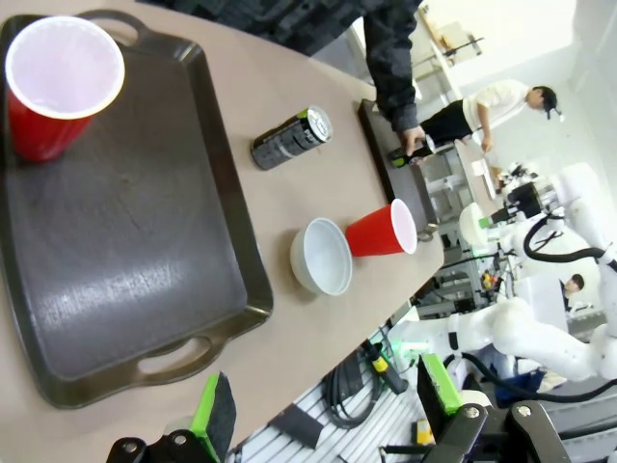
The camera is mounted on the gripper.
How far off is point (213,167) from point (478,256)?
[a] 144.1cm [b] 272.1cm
[b]
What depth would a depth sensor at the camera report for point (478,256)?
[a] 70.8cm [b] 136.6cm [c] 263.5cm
[c]
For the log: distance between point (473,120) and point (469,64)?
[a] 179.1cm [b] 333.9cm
[a]
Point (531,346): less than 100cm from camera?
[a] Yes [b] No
[a]
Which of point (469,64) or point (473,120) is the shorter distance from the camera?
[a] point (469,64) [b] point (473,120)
[b]
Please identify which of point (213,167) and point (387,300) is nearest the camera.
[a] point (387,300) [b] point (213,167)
[b]
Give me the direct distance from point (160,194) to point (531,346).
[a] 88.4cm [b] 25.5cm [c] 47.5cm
[a]
